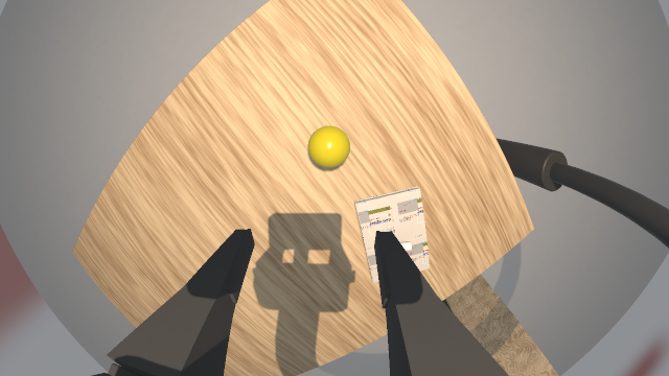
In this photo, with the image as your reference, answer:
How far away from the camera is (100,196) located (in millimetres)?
476

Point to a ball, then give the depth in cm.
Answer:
(328,146), 38.2 cm

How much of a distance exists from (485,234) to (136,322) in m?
0.97

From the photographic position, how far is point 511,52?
1215mm

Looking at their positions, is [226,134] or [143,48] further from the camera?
[143,48]

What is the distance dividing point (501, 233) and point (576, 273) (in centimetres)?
228.8

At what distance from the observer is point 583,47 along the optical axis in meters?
1.15

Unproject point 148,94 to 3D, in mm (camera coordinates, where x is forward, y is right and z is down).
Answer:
(1294, -1143, -576)

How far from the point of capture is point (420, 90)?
421 millimetres

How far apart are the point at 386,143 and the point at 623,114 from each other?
261.1 centimetres

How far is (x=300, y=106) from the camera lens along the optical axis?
0.43 m

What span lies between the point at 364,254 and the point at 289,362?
1.274ft

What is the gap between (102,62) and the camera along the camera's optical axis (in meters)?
1.22

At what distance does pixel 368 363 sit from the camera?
71.70 inches

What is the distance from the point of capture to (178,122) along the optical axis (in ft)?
1.43

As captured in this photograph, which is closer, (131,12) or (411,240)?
(411,240)

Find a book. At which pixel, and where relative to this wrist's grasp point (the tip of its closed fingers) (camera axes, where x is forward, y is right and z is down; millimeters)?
(397, 219), offset (353, 122, 35)

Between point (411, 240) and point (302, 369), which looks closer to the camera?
point (411, 240)

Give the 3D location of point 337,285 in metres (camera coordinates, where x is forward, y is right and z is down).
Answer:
(0.520, 0.005, 0.200)
